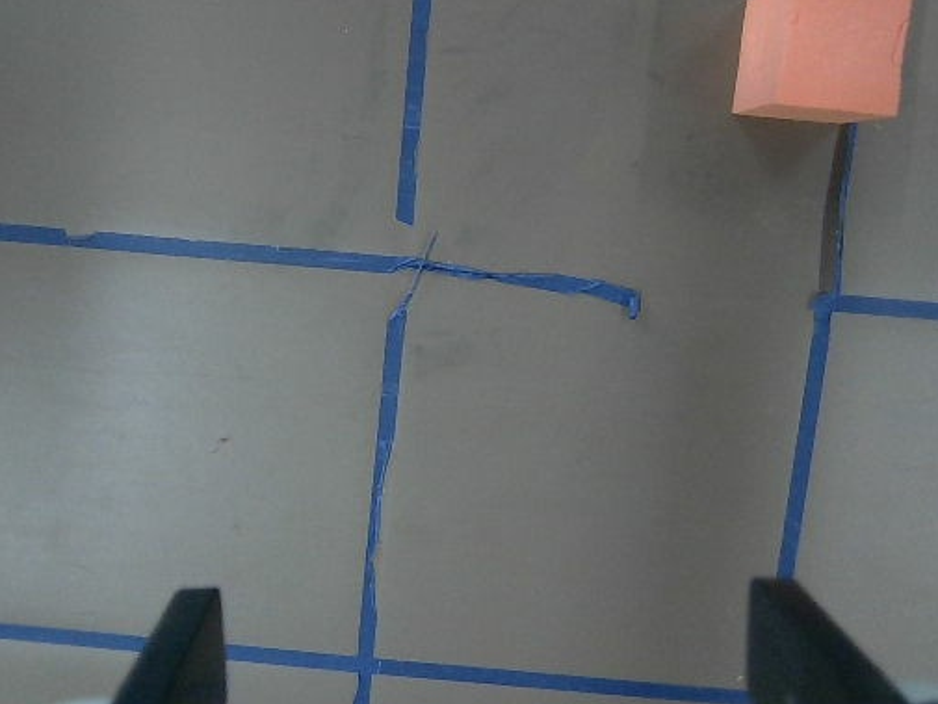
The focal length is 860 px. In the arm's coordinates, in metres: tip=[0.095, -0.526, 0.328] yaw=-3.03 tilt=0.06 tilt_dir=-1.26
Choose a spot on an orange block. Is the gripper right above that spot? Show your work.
Orange block: at (823, 38)
Spot straight below the gripper: (449, 366)
Error right in the picture: about 0.180 m
Error up in the picture: about 0.162 m
Picture right, in the arm's axes = (cos(yaw), sin(yaw)) = (cos(-3.03), sin(-3.03)) = (-0.994, -0.111)
Picture up, in the arm's axes = (-sin(yaw), cos(yaw)) = (0.111, -0.994)
Move = error right * picture right + error up * picture up = 0.180 * (-0.994, -0.111) + 0.162 * (0.111, -0.994) = (-0.161, -0.181) m
Goal = tip + move = (0.095, -0.526) + (-0.161, -0.181) = (-0.066, -0.707) m
Distance to move = sqrt((-0.161)^2 + (-0.181)^2) = 0.242 m
Lined up (within 0.02 m)? 0.242 >= 0.02, so no
